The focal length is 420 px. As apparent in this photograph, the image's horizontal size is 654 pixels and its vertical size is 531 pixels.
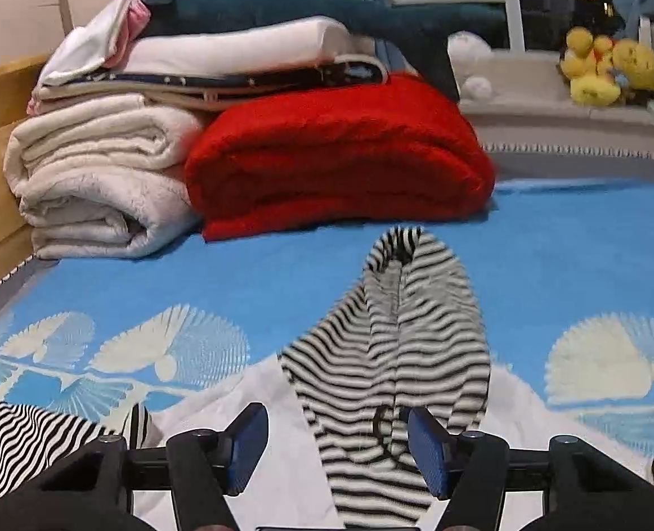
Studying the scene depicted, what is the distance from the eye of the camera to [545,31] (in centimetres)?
154.5

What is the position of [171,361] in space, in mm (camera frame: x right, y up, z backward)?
(-199, -118, -502)

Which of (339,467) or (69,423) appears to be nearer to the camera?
(339,467)

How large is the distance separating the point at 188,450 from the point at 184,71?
86.5 centimetres

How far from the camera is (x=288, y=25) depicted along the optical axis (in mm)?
717

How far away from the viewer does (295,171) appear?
709 mm

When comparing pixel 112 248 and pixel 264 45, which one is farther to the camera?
pixel 112 248

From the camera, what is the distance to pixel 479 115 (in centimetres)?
107.3

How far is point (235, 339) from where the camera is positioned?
0.523 metres

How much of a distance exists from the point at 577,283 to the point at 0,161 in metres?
1.334

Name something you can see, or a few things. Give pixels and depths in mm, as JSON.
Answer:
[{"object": "blue-patterned bedspread", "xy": [596, 252], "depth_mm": 556}, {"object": "red blanket", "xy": [337, 158], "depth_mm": 682}]

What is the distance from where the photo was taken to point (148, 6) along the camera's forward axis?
79.9 cm

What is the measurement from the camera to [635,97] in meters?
0.968

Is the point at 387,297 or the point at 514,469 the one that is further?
the point at 387,297

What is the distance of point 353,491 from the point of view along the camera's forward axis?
0.303 meters

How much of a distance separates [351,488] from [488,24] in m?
0.773

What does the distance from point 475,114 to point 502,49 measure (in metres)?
0.931

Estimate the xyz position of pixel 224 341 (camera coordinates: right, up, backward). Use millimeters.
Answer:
(-132, -96, -523)
